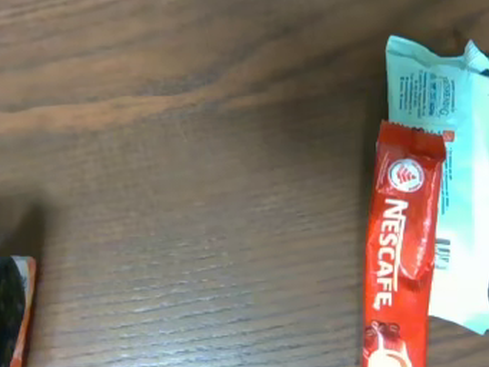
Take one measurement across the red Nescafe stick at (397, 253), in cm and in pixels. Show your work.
True size ~ 2.8 cm
Edges: (366, 251), (434, 257)
Size in pixels = sqrt((434 - 366)**2 + (257 - 251)**2) = 68 px
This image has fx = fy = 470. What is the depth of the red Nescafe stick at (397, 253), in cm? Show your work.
Distance = focal length * true size / size in pixels = 470 * 2.8 / 68 = 19.4 cm
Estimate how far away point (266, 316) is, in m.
0.225
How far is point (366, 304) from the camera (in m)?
0.202
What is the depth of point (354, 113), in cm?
24.5
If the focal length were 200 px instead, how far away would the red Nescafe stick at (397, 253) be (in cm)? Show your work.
Distance = focal length * true size / size in pixels = 200 * 2.8 / 68 = 8.2 cm
